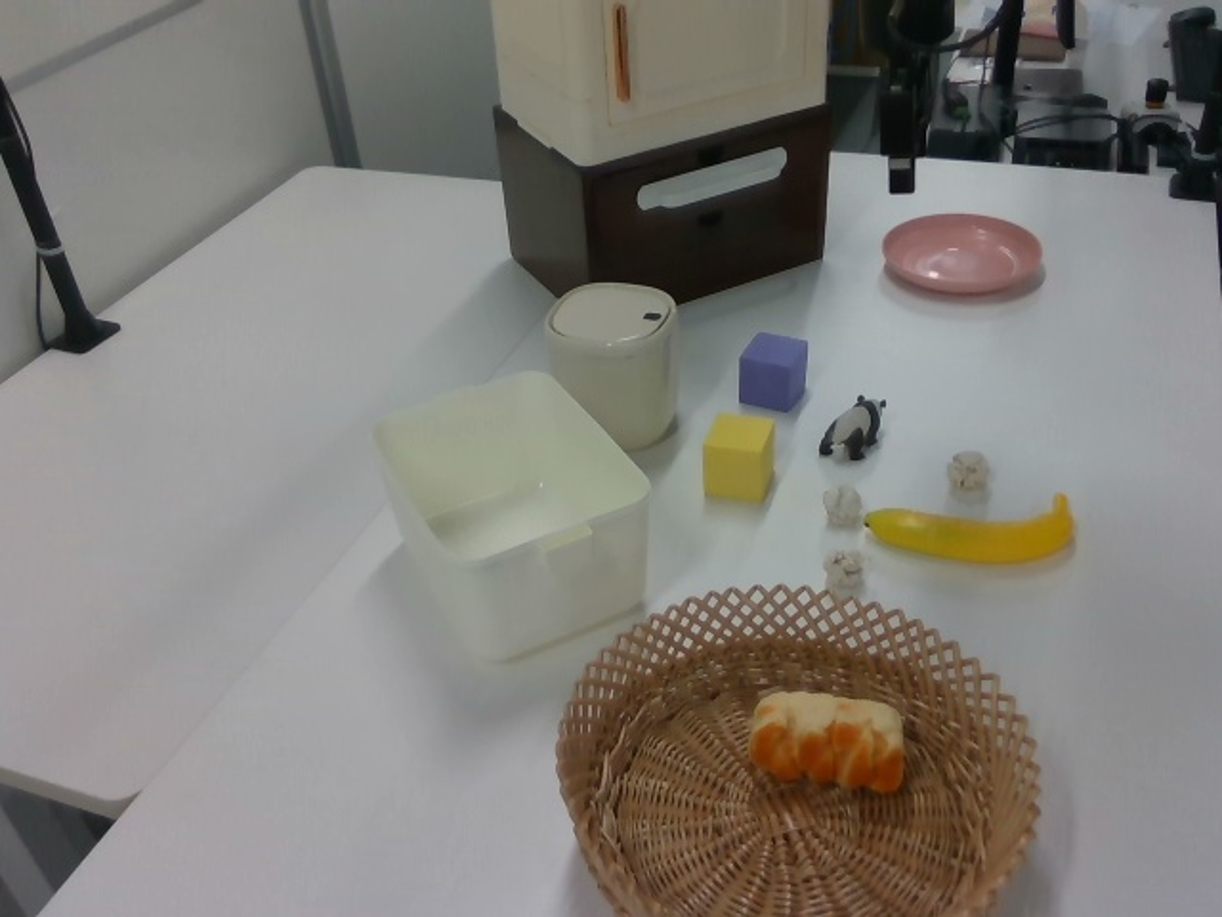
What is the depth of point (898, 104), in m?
0.927
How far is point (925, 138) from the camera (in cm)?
104.3
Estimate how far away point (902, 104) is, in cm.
92.6
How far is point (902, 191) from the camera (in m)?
1.001
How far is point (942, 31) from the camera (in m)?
0.926
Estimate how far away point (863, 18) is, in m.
0.940
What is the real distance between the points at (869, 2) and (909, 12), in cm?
3.4
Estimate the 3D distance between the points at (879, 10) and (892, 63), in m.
0.043
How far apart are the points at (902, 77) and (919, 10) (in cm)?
5.2
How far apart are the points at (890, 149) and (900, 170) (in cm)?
3.2
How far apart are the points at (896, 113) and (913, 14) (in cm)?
7.5
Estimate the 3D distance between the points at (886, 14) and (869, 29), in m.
0.023
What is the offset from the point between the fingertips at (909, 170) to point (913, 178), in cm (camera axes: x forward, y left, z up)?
-4.1, 0.7, -1.6
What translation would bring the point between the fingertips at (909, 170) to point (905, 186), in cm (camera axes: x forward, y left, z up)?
-4.1, 1.4, -2.3
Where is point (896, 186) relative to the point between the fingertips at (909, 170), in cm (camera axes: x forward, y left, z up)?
-3.9, 2.1, -2.3
